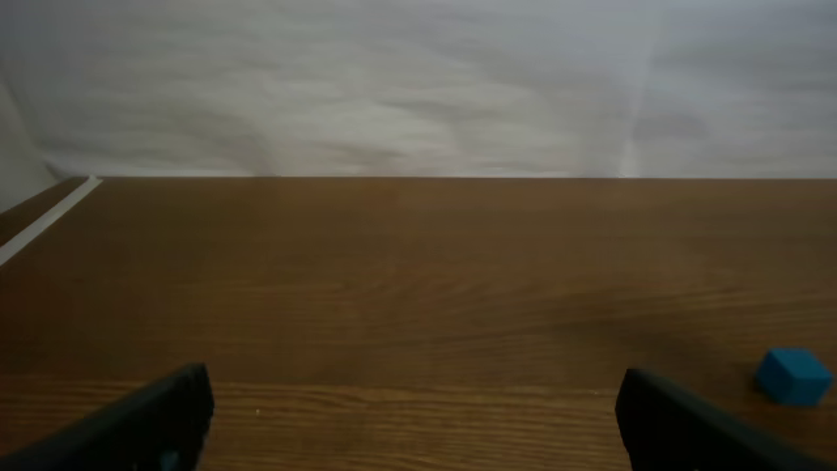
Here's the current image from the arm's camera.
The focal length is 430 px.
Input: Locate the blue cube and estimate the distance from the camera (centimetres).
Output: [794, 374], 27.9 cm
